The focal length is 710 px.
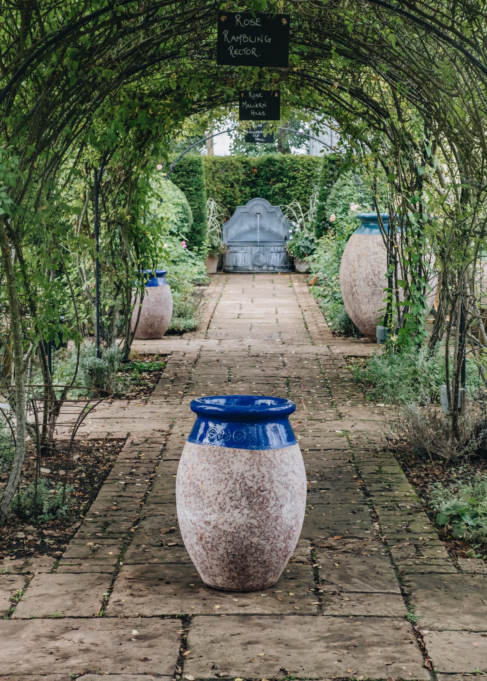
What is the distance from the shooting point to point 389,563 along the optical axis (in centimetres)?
335

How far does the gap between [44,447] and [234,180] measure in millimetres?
13445

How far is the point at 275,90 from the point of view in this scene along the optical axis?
6746 millimetres

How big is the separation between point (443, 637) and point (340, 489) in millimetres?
1641

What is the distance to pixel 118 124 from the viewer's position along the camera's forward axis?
5086mm

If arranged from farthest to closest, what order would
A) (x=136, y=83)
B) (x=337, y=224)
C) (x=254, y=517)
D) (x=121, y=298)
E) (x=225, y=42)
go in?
(x=337, y=224)
(x=121, y=298)
(x=136, y=83)
(x=225, y=42)
(x=254, y=517)

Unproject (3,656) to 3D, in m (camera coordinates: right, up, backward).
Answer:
(-0.86, -1.14, -2.56)

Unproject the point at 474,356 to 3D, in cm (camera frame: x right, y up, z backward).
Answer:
(170, -12, -523)

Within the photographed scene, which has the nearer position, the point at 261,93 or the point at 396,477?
the point at 396,477

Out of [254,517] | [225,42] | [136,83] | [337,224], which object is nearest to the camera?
[254,517]

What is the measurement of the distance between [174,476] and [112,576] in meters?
1.33

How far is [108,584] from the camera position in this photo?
313 cm

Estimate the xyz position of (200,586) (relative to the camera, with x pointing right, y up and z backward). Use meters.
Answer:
(-0.19, -1.09, -3.15)

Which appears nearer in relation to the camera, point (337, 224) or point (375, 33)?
point (375, 33)

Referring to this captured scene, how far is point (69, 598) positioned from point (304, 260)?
13.0 meters

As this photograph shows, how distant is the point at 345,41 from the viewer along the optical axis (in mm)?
4895

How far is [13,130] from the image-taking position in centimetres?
356

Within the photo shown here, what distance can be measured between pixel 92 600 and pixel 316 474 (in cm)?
194

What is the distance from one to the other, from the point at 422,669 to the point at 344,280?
6522 mm

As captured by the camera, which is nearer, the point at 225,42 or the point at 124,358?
the point at 225,42

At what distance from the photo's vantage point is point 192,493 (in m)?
3.03

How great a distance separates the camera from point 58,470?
4.61m

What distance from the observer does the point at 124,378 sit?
6961 millimetres
